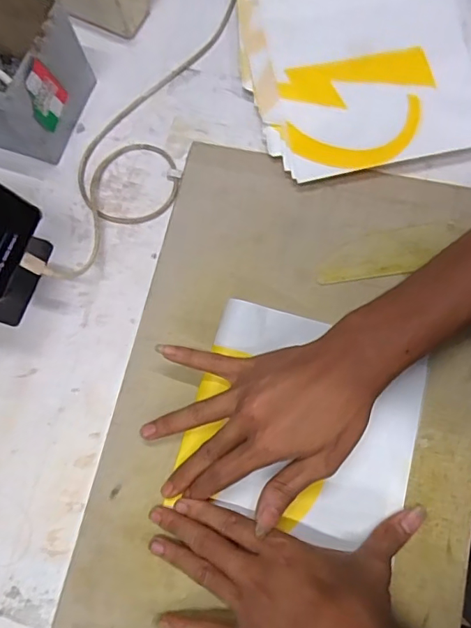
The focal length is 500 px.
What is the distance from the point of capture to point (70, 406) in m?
0.404

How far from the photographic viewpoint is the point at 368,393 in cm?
31.3

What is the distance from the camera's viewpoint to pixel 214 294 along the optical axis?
420 mm

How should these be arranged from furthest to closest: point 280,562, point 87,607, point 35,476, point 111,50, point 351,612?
point 111,50
point 35,476
point 87,607
point 280,562
point 351,612

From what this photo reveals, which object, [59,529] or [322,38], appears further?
[322,38]

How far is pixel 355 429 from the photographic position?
317mm

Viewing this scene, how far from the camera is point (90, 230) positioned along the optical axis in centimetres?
45.3

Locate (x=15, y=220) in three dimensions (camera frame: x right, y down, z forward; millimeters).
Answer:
(-153, -63, 372)

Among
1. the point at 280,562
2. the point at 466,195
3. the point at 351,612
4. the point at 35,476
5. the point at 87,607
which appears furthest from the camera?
the point at 466,195

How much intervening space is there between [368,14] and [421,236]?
0.734ft

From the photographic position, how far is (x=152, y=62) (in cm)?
51.6

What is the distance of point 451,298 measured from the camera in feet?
1.029

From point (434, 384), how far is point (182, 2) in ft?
1.454

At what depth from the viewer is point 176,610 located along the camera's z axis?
1.126 feet

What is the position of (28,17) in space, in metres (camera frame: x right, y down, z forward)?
(-0.173, -0.249, 0.469)

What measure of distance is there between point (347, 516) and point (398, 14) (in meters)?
0.449

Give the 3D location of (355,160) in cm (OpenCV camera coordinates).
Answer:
(10.3, -12.8, 43.2)

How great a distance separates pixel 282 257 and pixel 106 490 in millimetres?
233

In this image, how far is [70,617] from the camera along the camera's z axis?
1.149 ft

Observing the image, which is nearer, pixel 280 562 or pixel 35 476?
pixel 280 562

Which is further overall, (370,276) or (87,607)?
(370,276)

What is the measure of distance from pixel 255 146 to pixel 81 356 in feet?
0.781

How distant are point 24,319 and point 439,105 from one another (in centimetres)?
40.3
